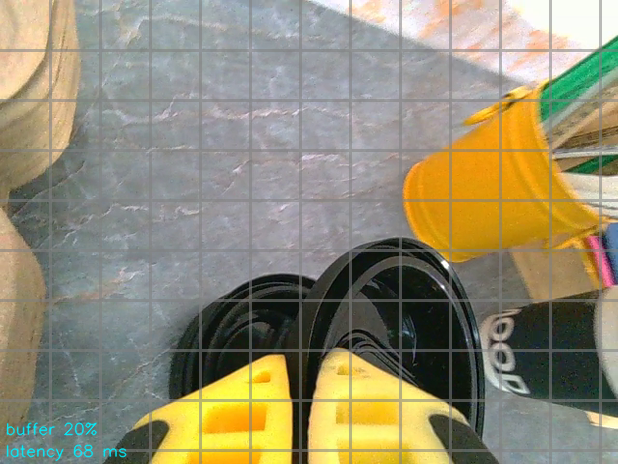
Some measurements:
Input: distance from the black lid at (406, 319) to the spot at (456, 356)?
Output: about 0.8 in
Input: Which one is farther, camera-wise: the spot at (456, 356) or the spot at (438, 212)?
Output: the spot at (438, 212)
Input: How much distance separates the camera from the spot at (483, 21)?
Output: about 15.6 in
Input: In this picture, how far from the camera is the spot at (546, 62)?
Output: about 18.3 in
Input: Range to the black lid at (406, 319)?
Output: about 5.7 in
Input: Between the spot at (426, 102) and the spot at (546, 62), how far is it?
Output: about 9.2 in
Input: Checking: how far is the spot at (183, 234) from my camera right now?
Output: about 8.7 in
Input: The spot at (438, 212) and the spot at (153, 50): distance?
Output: about 8.9 in
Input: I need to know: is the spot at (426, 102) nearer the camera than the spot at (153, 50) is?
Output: no
